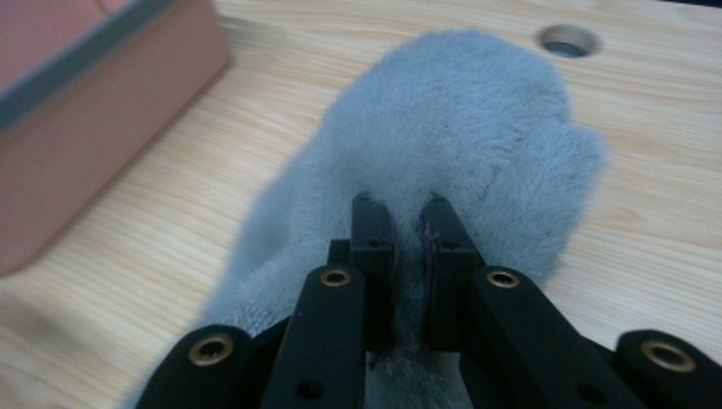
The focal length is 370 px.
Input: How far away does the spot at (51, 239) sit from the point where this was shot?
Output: 237 mm
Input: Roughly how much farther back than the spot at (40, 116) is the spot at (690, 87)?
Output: 69 mm
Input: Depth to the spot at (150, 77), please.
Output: 261 mm
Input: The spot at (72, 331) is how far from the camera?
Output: 205 mm
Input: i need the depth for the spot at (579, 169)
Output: 99 mm
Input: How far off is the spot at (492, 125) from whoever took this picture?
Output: 103 mm
